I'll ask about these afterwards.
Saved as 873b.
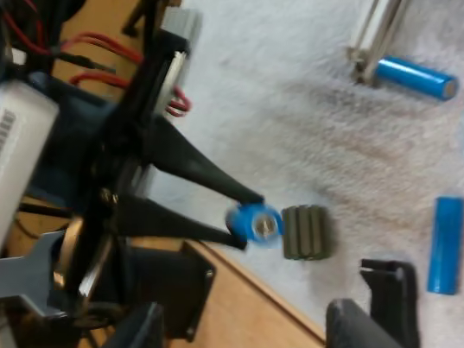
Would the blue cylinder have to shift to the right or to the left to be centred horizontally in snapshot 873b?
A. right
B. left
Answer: B
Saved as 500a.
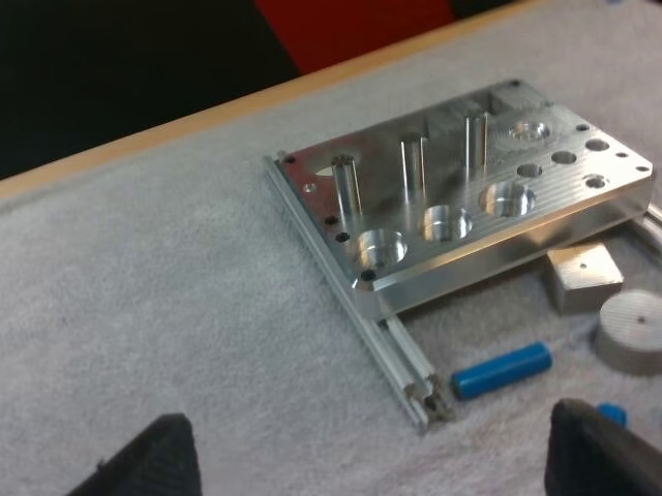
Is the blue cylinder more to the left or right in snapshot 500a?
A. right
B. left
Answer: A
